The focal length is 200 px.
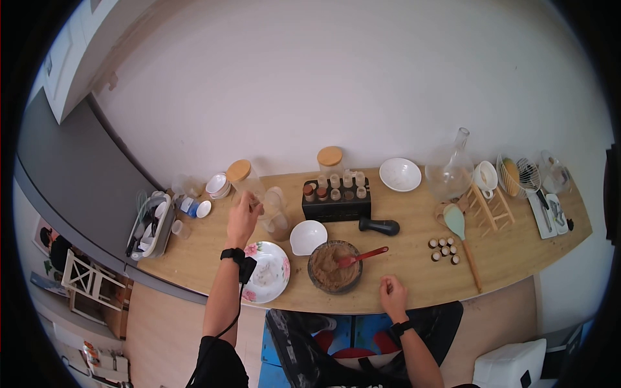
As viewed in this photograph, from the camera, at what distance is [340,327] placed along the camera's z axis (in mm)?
889

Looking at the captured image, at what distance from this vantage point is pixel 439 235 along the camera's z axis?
0.53 metres

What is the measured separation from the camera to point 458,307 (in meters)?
0.46

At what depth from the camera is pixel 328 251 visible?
502 mm

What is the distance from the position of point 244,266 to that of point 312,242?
0.704 feet

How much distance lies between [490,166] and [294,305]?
79.4 cm

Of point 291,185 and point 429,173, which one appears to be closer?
point 429,173

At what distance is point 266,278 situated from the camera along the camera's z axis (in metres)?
0.56

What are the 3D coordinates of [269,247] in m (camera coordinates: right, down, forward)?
(-0.153, 0.166, 0.603)

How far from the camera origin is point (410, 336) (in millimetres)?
337

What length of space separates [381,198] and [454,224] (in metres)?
0.28

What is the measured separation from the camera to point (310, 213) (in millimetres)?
629

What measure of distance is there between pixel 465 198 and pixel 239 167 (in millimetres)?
820

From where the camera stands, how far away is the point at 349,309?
1.560 ft

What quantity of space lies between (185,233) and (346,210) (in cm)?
71.8

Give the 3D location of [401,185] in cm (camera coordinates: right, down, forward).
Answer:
(29.2, -3.3, 65.0)

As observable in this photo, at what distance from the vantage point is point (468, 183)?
1.898ft

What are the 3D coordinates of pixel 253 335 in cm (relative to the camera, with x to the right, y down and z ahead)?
(-41.0, 90.3, 99.7)

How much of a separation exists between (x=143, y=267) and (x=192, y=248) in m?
0.37
